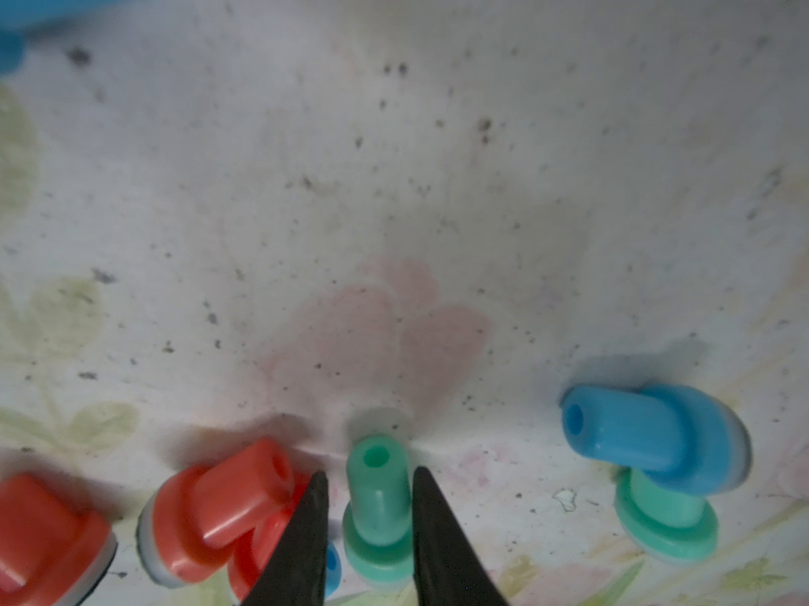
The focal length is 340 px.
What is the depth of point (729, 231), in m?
0.08
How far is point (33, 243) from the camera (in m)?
0.07
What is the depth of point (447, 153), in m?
0.06
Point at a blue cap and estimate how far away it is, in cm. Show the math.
Pixel: (666, 430)
Opposite edges: (642, 469), (676, 385)
Span in pixels = sqrt((676 - 642)^2 + (469 - 385)^2) = 91 px
Real span ≈ 2.3 cm
Depth = focal length * real span / span in pixels = 340 * 2.3 / 91 = 8.6 cm
